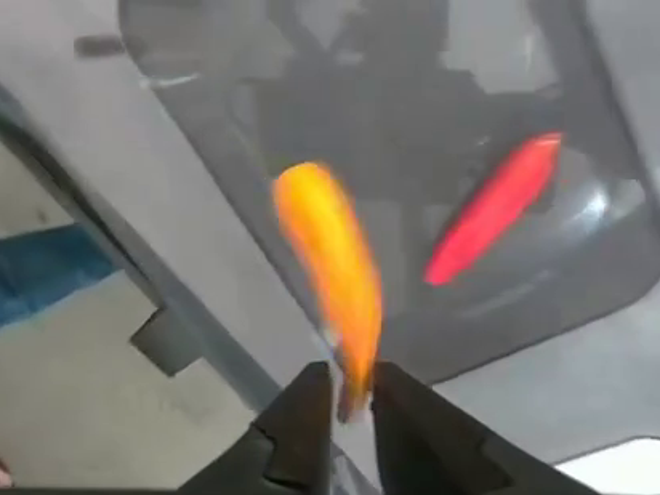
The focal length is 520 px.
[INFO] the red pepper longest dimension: 0.06m.
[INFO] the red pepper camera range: 0.17m.
